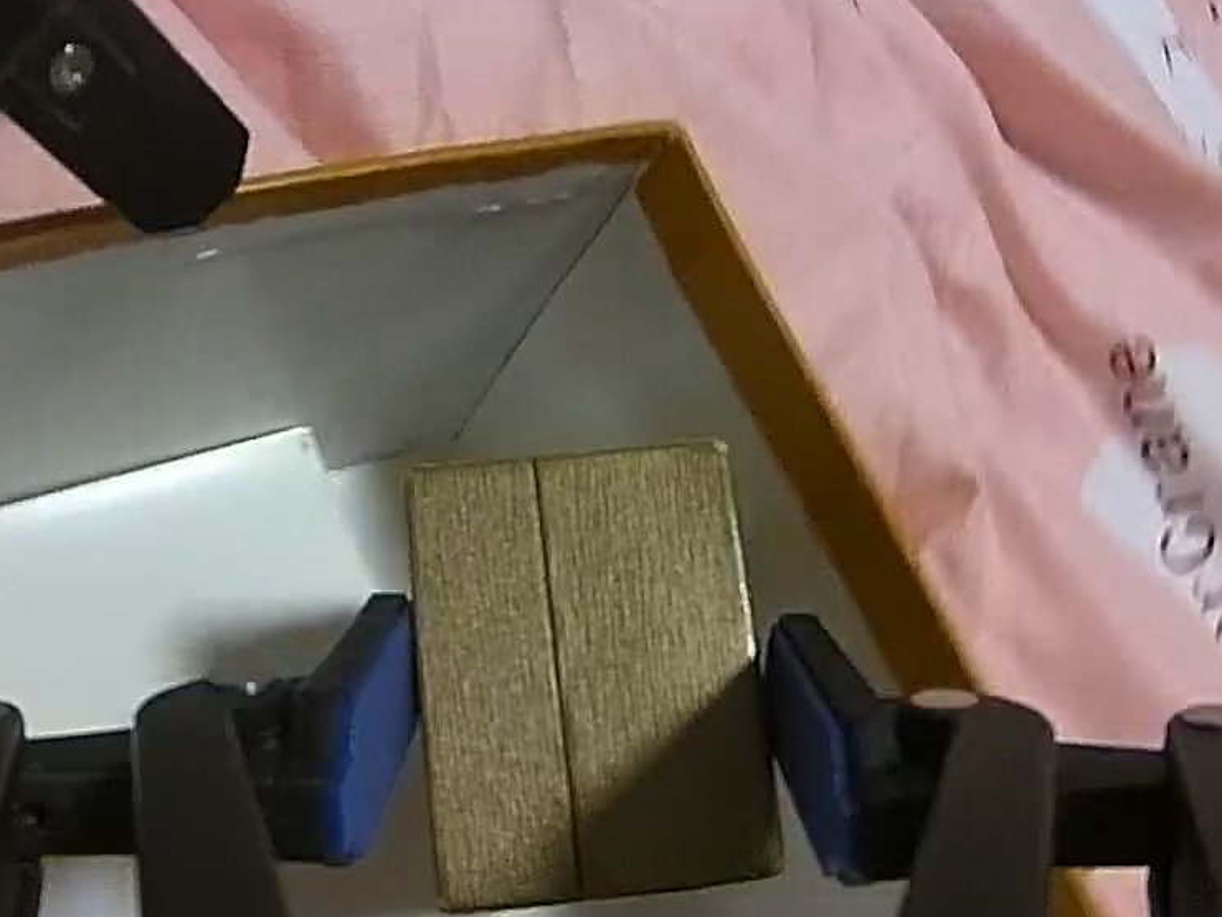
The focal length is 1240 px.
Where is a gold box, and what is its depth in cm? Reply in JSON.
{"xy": [588, 684], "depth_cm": 12.6}
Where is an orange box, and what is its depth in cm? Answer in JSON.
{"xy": [735, 309], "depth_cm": 18.8}
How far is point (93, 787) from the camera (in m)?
0.084
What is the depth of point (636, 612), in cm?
13.0
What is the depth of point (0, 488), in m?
0.196
